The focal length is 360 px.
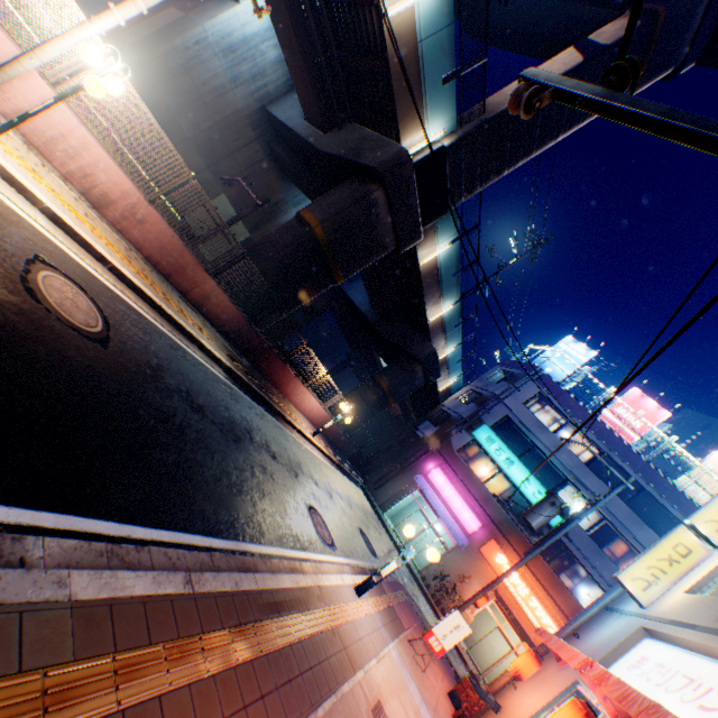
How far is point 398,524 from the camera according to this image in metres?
27.3

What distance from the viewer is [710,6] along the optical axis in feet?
51.3

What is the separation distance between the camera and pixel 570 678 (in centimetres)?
915

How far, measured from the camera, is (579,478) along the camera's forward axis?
904 inches

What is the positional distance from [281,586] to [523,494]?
22023mm

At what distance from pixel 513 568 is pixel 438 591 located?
34.7ft

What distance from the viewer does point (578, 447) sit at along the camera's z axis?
24469mm

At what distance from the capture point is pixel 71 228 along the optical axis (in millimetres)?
6445

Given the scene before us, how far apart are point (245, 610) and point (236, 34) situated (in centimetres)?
2108

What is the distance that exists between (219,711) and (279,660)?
4.43 feet

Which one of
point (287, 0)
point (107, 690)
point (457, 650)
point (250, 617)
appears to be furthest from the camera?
point (457, 650)

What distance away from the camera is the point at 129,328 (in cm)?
657

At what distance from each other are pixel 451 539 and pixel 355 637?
18.9 meters

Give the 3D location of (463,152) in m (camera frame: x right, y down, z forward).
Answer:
(4.19, -8.27, 14.35)

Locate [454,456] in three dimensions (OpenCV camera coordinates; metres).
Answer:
(6.83, 6.91, 25.58)

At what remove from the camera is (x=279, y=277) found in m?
13.9

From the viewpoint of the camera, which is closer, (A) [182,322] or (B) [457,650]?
(A) [182,322]

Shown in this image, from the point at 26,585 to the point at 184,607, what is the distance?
1.50m

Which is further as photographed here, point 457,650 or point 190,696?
point 457,650

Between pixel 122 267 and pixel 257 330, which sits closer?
pixel 122 267

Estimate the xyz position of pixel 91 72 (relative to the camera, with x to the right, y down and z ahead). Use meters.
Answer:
(-4.93, -5.28, 6.62)

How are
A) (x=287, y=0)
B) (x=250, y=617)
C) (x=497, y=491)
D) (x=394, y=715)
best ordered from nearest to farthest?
(x=250, y=617)
(x=394, y=715)
(x=287, y=0)
(x=497, y=491)

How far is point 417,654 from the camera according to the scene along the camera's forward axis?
1030cm
